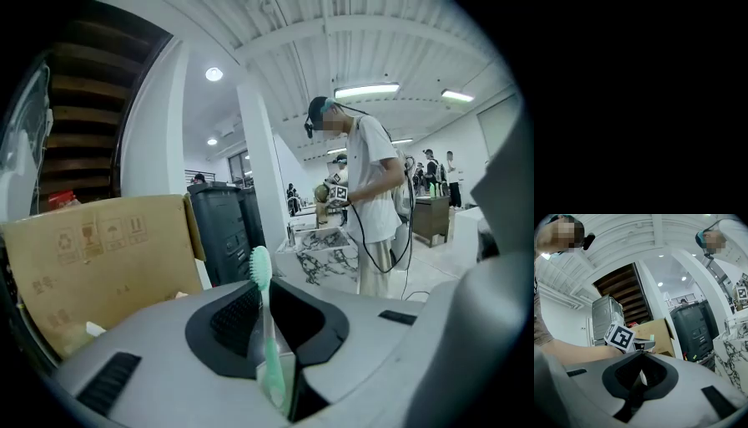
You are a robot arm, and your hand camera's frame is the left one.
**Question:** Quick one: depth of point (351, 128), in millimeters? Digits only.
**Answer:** 539

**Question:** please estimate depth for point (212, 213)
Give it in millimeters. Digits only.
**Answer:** 850

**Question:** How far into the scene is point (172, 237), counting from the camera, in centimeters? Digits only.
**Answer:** 32.2

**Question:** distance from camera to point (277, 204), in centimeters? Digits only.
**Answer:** 118.0

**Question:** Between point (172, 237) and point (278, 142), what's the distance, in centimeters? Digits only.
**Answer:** 538.1

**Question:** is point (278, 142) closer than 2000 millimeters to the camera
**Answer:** nope

